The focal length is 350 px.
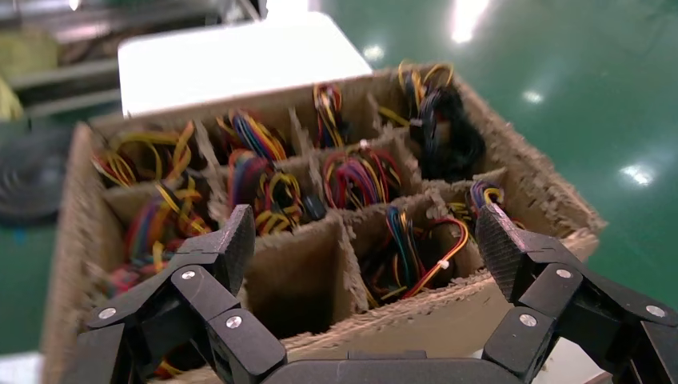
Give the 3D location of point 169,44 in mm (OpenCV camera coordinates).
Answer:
(-424, -374, 855)

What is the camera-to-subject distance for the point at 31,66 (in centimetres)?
114.1

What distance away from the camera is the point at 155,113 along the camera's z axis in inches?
13.14

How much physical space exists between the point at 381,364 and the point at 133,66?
3.097 feet

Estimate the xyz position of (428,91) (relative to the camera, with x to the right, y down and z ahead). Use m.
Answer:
(0.096, -0.116, 0.387)

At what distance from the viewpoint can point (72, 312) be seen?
218mm

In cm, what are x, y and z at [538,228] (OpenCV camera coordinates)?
(18.2, 3.0, 32.0)

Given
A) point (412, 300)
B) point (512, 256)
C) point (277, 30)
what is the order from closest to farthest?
point (512, 256) < point (412, 300) < point (277, 30)

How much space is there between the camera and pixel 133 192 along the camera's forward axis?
0.280 meters

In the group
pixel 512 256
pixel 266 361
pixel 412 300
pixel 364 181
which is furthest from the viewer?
pixel 364 181

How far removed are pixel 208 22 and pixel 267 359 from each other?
175.2 cm

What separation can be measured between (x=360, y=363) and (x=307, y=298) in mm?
311

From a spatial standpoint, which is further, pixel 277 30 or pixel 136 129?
pixel 277 30

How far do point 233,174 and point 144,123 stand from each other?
0.427 ft

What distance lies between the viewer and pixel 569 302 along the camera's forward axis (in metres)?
0.088

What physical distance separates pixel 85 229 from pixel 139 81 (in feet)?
2.101

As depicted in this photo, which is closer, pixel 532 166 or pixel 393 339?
pixel 393 339

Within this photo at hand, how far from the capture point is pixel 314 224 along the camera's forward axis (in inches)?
11.39

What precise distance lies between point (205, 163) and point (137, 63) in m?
0.654

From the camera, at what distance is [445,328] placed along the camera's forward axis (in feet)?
0.838

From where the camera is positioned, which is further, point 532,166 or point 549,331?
point 532,166

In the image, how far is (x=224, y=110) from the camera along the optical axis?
35.3 centimetres

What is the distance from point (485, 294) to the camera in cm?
24.3
